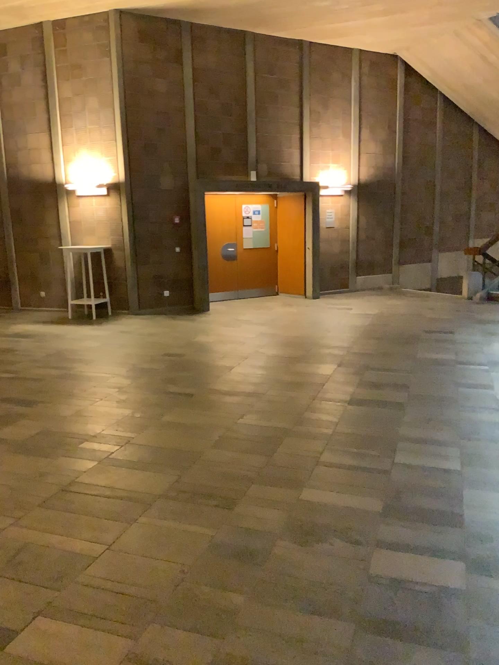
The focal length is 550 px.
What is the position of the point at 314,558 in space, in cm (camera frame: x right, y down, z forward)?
(30, 106, 252)

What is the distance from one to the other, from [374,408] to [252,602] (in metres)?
2.52

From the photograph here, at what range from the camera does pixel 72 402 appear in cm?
474

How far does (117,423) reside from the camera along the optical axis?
4.25 meters

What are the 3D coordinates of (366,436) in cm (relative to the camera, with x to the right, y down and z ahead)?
(84, 79, 392)

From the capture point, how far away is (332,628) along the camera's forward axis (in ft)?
6.85

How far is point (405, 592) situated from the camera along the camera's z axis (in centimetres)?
228

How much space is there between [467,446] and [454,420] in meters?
0.50

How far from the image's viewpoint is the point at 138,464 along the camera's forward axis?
353 centimetres

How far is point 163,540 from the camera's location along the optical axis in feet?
8.82

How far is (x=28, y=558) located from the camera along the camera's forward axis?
8.41ft

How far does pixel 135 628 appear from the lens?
211cm

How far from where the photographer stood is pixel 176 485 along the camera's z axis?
10.7 feet

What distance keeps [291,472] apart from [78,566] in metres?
1.38

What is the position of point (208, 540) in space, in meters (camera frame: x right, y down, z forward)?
(-0.20, 1.04, 2.69)

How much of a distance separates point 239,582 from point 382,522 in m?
0.85

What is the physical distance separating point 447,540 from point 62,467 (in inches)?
90.5
